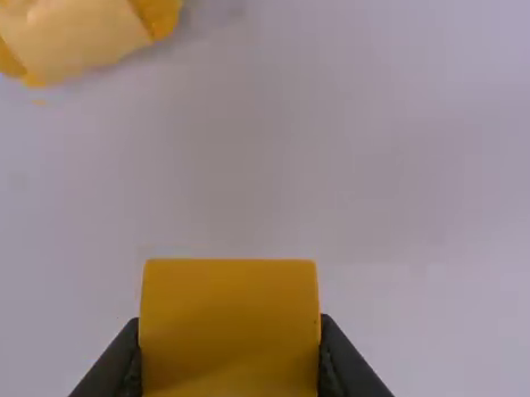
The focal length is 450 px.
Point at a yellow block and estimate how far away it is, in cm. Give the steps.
Pixel: (231, 327)
Endpoints: (142, 351), (317, 351)
Size in the image = 317 - 142 = 175 px
Actual size ≈ 3.1 cm
Distance from the camera = focal length × actual size / size in the image = 450 × 3.1 / 175 = 8.0 cm
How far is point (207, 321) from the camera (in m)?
0.079
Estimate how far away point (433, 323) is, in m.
0.197
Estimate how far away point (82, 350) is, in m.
0.188
